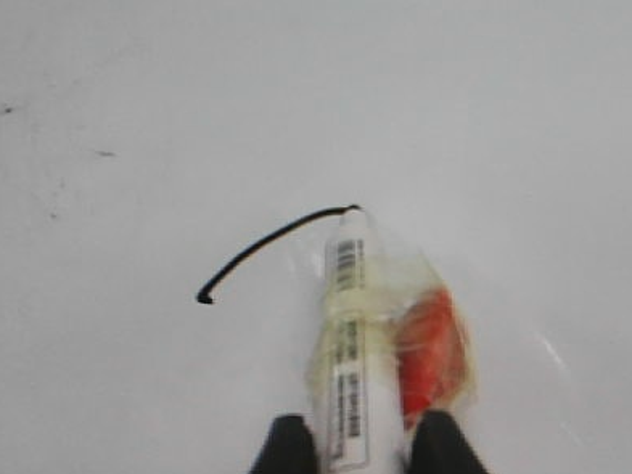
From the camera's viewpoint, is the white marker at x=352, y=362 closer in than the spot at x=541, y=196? yes
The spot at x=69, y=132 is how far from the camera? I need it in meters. Roughly 0.276 meters from the viewpoint.
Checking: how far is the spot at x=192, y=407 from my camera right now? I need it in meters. The spot at x=192, y=407 sits about 0.227 meters away.
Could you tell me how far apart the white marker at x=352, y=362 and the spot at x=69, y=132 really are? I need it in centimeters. About 18.9 centimeters.
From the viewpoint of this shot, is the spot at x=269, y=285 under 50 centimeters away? yes
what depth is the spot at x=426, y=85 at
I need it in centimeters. 21.3 centimeters, roughly.
